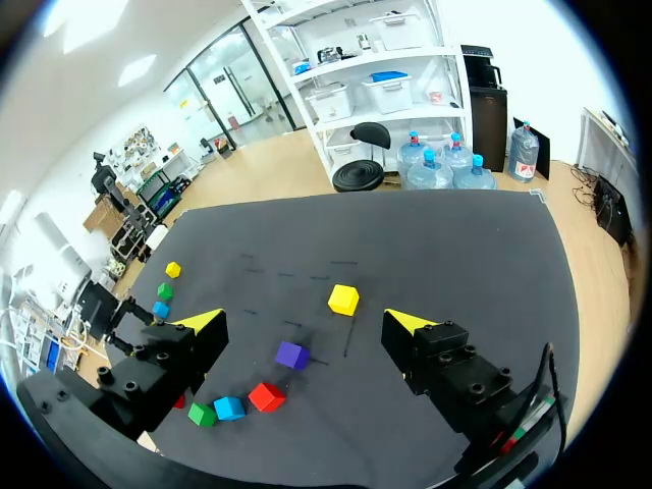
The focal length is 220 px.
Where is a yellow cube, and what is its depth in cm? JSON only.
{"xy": [344, 297], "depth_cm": 27.4}
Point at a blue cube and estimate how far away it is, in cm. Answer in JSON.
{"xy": [229, 410], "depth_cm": 20.4}
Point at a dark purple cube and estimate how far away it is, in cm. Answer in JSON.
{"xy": [292, 356], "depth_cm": 24.0}
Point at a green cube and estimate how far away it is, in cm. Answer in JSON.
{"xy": [166, 292], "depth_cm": 45.5}
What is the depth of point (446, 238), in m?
0.293
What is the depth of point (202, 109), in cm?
354.4
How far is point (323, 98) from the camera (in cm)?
124.1
